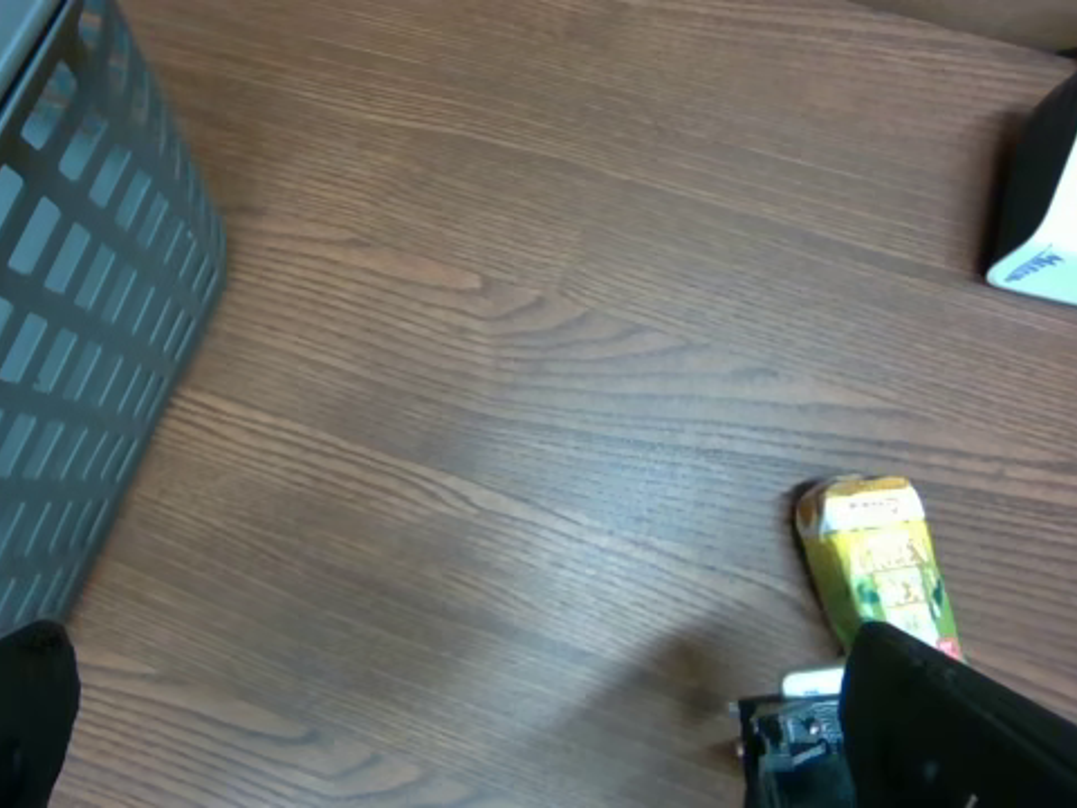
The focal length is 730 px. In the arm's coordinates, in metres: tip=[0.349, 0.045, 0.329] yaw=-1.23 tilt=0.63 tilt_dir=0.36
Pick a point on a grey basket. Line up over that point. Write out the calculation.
Grey basket: at (41, 313)
Where the gripper would land: (449, 566)
Gap right in the picture ≈ -0.147 m
Gap up in the picture ≈ 0.096 m
Picture right, in the arm's axes = (cos(yaw), sin(yaw)) = (cos(-1.23), sin(-1.23)) = (0.334, -0.942)
Picture up, in the arm's axes = (-sin(yaw), cos(yaw)) = (0.942, 0.334)
Move = gap right × picture right + gap up × picture up = -0.147 × (0.334, -0.942) + 0.096 × (0.942, 0.334) = (0.041, 0.171) m
New position = tip + move = (0.349, 0.045) + (0.041, 0.171) = (0.390, 0.216) m
Length of the move = √(0.041² + 0.171²) = 0.176 m
Lined up to begin with (within 0.02 m)? 0.176 ≥ 0.02, so no
